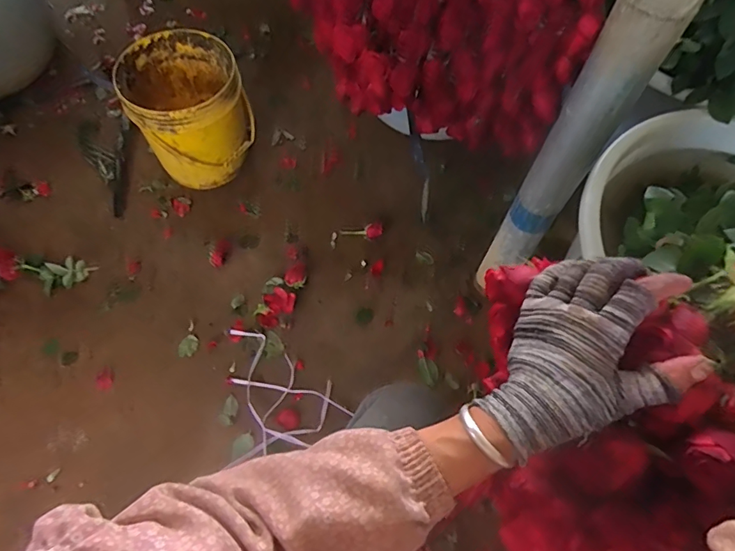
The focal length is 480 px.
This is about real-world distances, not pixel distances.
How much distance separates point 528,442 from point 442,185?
950 mm

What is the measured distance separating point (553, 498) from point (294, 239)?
2.722 feet

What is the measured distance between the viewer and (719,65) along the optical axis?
80.1cm

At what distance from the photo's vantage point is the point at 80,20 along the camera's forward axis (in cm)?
132.6

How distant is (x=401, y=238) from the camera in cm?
114.0

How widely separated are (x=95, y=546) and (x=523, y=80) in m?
0.670

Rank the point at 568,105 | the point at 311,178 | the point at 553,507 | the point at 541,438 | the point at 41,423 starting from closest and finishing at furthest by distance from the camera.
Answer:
the point at 541,438
the point at 553,507
the point at 568,105
the point at 41,423
the point at 311,178

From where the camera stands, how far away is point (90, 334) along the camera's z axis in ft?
3.195

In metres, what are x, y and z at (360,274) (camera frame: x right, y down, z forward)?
(-0.015, -0.002, 1.080)

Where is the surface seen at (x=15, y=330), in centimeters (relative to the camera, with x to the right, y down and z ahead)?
(-70.4, 10.9, 95.7)

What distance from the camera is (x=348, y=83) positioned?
75.0 centimetres

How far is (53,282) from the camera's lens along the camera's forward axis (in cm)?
97.9

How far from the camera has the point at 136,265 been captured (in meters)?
1.032

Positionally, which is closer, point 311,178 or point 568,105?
point 568,105

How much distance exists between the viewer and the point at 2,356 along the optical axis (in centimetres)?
94.2

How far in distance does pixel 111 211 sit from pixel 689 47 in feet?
3.873

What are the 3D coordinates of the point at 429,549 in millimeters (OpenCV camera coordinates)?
(110, 483, 857)

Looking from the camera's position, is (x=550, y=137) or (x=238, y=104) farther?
(x=238, y=104)

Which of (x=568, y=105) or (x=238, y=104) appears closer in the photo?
(x=568, y=105)

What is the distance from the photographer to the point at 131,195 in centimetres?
111.3

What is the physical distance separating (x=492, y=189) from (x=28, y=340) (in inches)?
41.39

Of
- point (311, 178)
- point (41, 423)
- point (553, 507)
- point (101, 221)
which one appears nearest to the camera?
point (553, 507)

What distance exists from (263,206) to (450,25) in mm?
654
